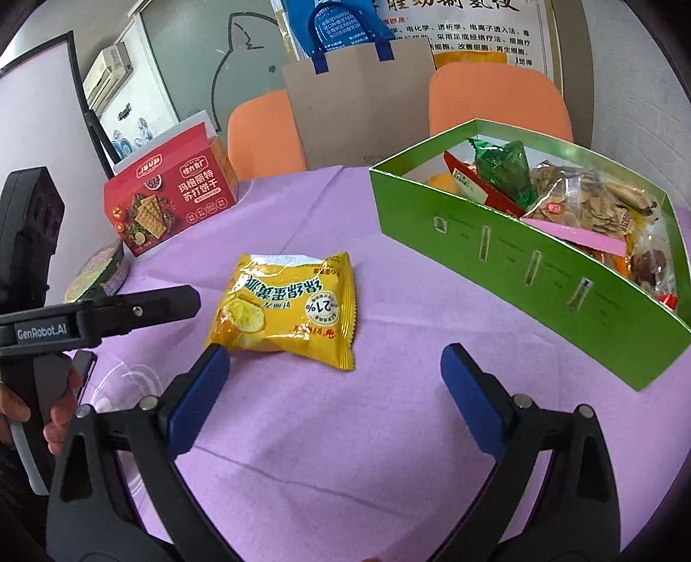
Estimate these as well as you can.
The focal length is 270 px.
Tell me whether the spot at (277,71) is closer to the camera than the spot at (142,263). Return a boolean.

false

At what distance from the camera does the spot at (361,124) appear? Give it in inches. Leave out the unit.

25.5

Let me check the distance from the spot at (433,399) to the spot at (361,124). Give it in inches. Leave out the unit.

27.7

